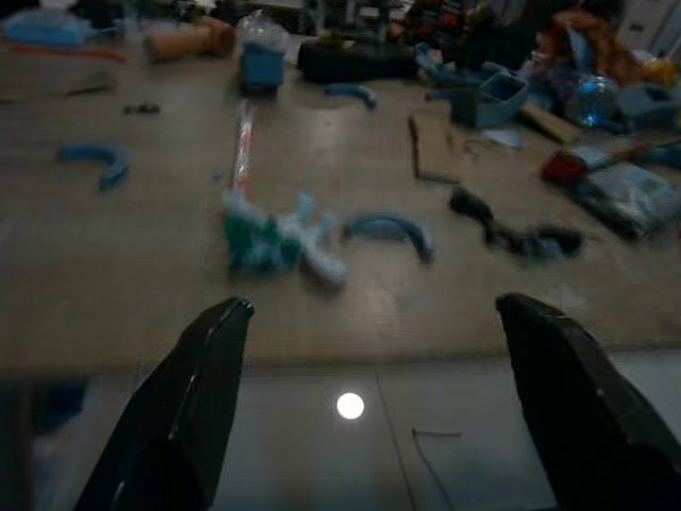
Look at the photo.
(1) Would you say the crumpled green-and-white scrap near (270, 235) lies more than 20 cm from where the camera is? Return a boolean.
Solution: true
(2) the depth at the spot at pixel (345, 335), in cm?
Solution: about 22.4 cm
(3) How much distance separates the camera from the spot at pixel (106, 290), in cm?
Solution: about 22.7 cm
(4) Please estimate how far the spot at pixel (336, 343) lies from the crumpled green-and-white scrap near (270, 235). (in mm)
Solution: about 76 mm
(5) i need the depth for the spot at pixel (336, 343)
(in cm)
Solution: about 22.0 cm
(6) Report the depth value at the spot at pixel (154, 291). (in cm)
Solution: about 23.0 cm
